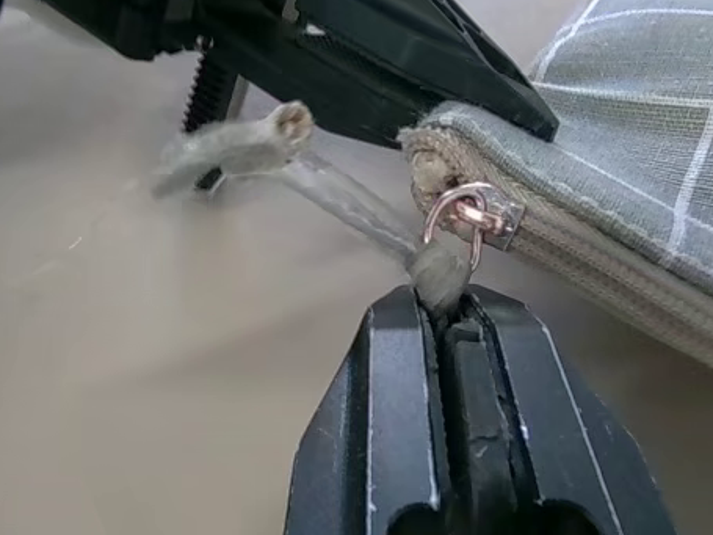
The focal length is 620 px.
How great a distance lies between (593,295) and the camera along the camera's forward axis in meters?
0.09

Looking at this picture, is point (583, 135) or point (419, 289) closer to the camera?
point (419, 289)

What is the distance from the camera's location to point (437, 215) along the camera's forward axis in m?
0.09

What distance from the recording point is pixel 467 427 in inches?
2.50

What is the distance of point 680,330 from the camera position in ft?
0.29

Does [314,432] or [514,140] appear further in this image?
[514,140]

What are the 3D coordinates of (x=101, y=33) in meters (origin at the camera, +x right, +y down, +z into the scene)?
(-0.048, -0.044, 0.116)

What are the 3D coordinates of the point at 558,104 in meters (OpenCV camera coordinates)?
(0.043, -0.035, 0.129)

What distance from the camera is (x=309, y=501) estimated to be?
0.199 feet

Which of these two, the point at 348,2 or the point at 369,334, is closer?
the point at 369,334

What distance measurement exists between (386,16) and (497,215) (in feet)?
0.15

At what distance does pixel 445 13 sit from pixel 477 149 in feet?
0.10

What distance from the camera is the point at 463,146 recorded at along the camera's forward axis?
9.8 centimetres

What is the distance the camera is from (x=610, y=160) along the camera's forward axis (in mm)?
119

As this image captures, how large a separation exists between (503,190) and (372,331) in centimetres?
3.4

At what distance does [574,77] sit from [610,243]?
5.7cm

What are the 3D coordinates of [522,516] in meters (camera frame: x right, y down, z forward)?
(0.016, 0.024, 0.059)

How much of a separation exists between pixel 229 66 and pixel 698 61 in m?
0.10

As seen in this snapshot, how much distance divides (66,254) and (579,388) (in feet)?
0.46

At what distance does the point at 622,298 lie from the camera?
0.09 meters

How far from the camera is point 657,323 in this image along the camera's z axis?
0.09 metres
